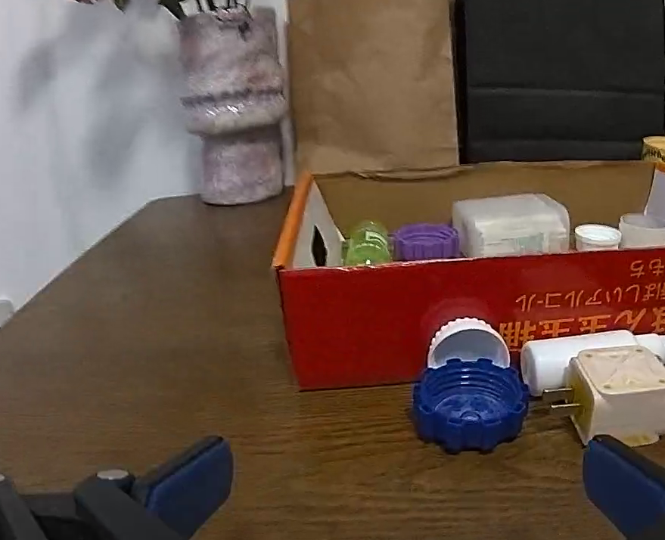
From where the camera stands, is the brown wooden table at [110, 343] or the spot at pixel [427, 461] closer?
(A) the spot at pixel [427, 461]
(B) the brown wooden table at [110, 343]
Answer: (A) the spot at pixel [427, 461]
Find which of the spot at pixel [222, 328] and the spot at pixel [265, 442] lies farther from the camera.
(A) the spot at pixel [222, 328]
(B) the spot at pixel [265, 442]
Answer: (A) the spot at pixel [222, 328]
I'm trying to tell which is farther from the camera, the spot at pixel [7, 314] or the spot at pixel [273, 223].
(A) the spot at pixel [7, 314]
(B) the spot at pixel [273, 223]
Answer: (A) the spot at pixel [7, 314]
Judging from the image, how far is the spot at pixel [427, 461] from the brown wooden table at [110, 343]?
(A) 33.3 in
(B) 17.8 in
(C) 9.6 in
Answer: (C) 9.6 in
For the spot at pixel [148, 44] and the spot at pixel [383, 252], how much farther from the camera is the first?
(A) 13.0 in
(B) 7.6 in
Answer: (A) 13.0 in
